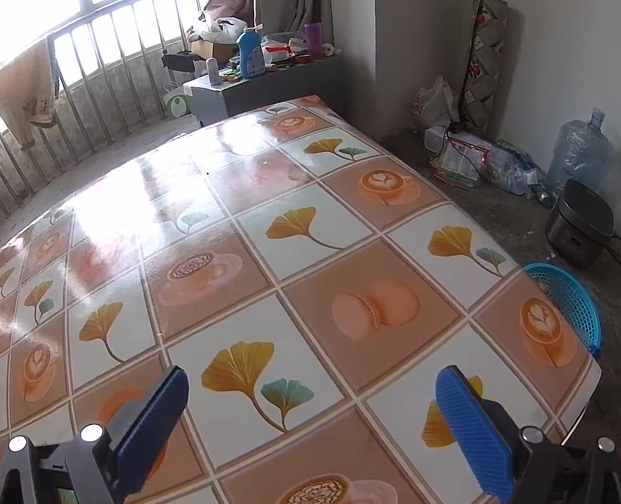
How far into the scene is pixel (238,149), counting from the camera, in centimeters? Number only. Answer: 39
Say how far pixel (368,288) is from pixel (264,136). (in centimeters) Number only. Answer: 29
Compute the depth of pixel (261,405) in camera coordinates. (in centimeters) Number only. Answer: 17
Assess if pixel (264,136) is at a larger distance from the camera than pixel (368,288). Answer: yes
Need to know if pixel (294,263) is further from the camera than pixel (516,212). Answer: no
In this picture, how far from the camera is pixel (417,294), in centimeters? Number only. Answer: 21
